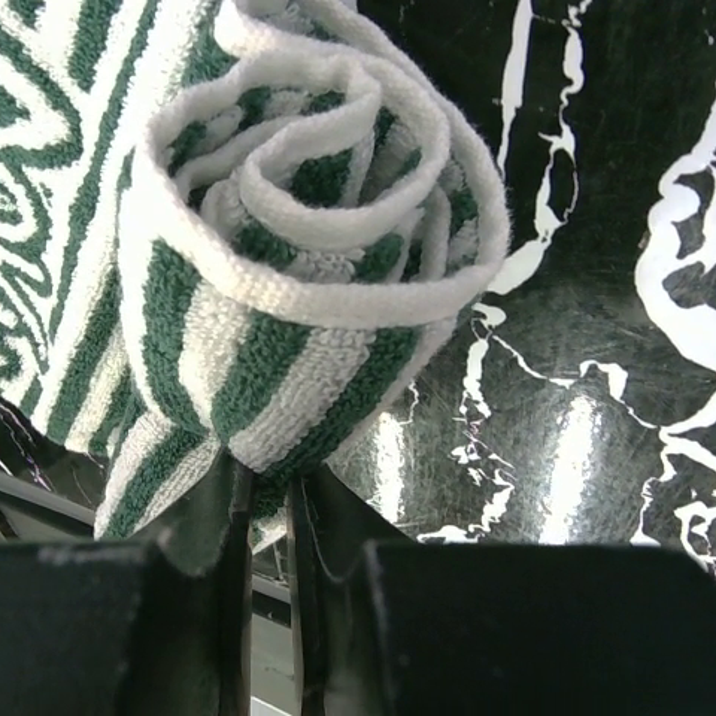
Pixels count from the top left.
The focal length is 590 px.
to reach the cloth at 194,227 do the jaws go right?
no
